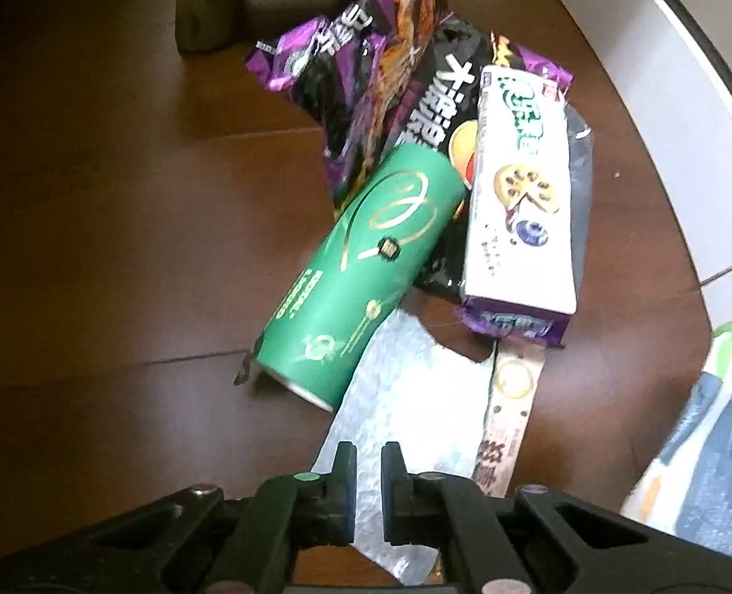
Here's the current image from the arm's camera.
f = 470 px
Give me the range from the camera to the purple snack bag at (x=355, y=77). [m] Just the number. 0.195
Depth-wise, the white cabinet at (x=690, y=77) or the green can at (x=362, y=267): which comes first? green can
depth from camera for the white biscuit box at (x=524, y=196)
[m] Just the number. 0.235
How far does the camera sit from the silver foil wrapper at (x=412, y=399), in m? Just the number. 0.242
